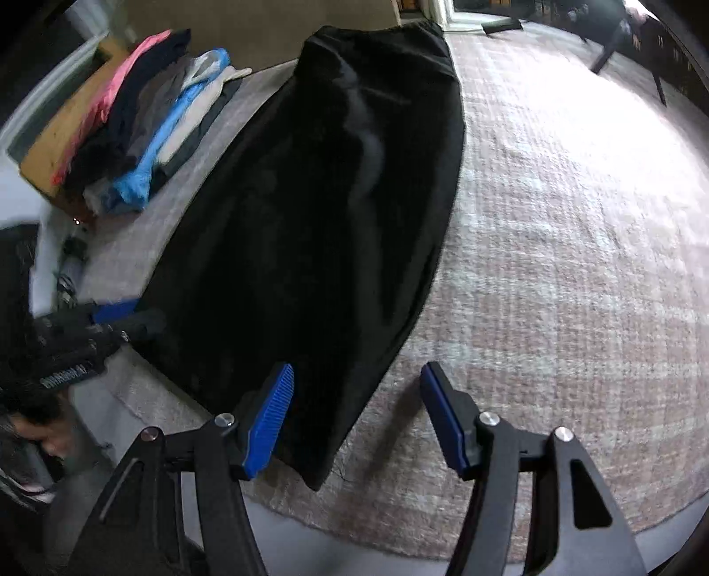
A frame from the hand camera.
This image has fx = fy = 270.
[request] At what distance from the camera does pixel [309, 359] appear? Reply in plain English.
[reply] Estimated at 0.136 meters.
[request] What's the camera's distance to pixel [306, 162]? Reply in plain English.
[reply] Looks like 0.175 meters.
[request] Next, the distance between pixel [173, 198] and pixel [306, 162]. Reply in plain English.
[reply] I'd say 0.187 meters.
